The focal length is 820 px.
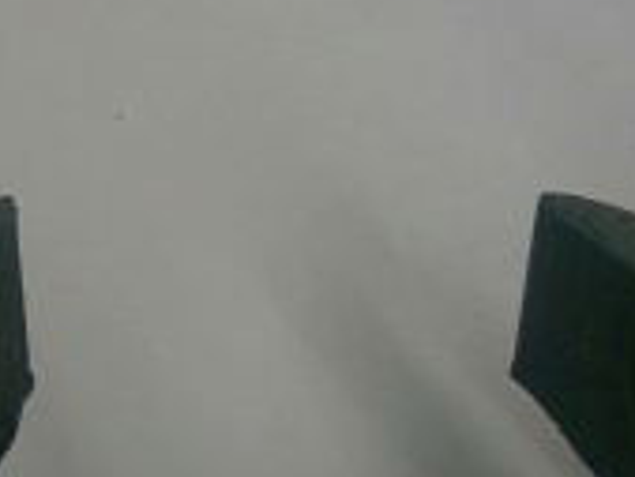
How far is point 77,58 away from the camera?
0.200 meters

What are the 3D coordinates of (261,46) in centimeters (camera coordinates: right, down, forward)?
(-1.4, -4.4, 19.1)

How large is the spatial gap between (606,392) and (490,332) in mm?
61

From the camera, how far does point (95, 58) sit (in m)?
0.199

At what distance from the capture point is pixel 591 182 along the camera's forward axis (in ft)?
0.536

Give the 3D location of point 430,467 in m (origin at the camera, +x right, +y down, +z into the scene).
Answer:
(0.019, 0.040, 0.145)

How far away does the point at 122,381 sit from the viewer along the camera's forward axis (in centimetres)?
16.1

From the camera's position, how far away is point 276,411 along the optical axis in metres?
0.154

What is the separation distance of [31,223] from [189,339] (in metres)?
0.050

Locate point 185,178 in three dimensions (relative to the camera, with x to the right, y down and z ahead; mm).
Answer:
(-29, -13, 179)

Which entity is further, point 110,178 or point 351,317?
point 110,178

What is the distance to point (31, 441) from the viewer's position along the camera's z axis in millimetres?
158

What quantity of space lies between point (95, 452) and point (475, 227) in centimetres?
8.6

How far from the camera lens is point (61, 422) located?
15.9cm

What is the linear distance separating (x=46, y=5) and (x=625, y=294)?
0.564 feet

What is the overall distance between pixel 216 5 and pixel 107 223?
0.201ft

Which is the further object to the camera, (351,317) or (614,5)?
(614,5)

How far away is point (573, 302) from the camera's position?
0.099 metres

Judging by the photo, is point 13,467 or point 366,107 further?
point 366,107

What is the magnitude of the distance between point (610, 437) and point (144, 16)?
0.153m

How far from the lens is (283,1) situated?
196 mm
